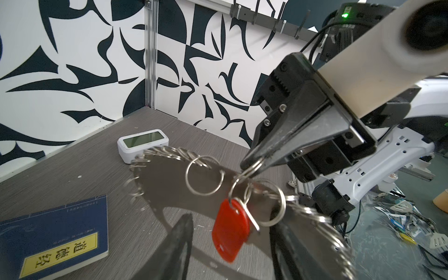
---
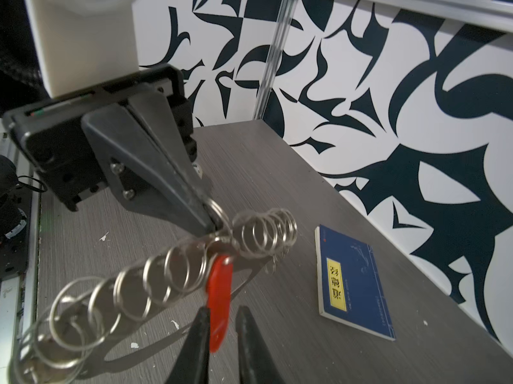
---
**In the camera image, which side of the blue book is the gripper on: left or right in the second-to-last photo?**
right

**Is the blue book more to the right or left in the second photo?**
right

